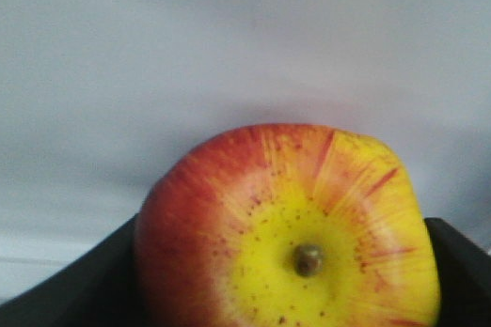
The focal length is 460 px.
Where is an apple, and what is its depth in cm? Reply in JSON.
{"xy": [285, 259], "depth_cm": 9.6}
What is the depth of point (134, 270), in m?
0.095
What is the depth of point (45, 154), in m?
0.142
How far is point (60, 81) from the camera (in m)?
0.126
